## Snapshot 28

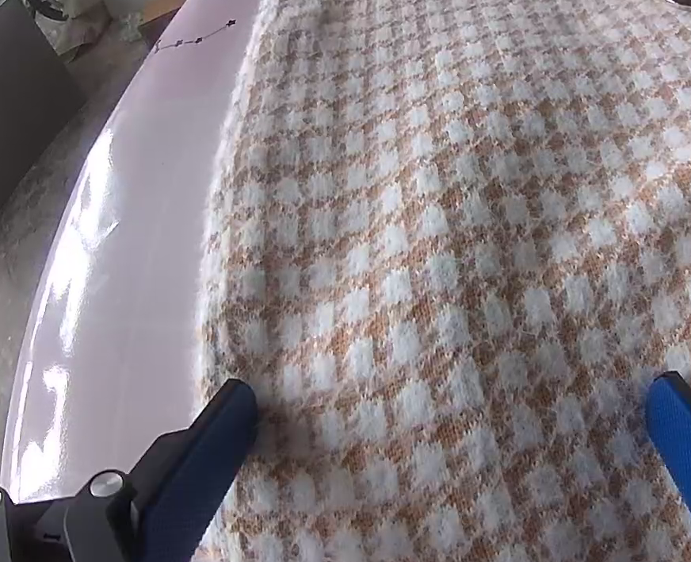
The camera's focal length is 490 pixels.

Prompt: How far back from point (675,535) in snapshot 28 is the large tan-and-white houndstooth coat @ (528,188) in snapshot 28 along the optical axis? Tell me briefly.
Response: Roughly 0.042 m farther from the camera.

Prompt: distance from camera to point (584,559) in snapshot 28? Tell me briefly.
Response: Roughly 0.080 m from the viewpoint.

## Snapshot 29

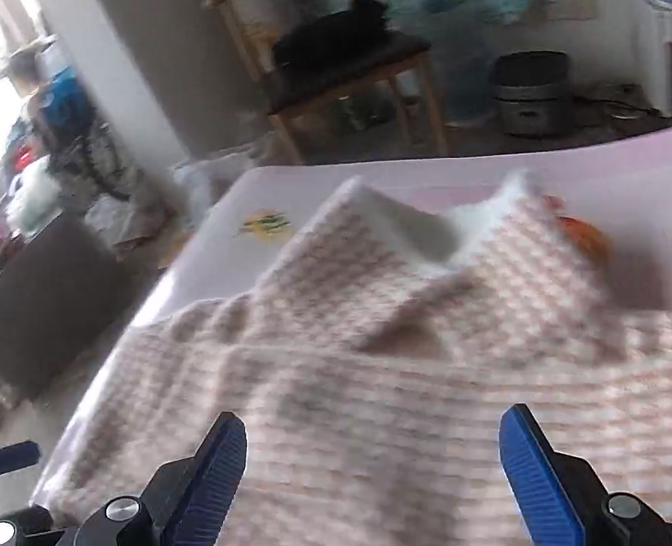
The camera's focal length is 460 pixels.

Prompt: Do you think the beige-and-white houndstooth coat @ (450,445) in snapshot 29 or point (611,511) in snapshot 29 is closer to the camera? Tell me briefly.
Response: Point (611,511) in snapshot 29 is closest.

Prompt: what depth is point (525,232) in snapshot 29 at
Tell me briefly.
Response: The depth is 0.264 m.

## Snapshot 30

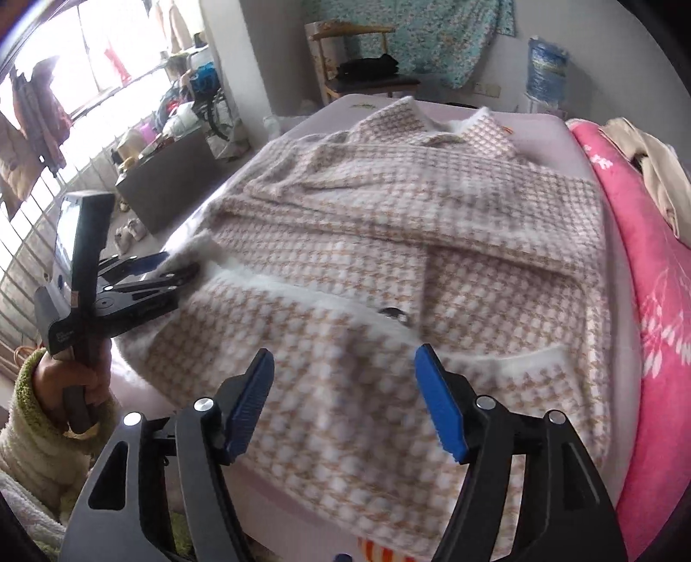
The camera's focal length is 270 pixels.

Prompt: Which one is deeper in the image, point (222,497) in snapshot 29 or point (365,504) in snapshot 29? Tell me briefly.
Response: Looks like point (365,504) in snapshot 29.

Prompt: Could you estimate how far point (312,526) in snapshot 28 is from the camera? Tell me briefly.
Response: It's 0.099 m away.

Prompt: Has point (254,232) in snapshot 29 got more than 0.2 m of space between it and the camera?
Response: yes

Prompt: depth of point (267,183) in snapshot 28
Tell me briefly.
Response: It's roughly 0.144 m from the lens.

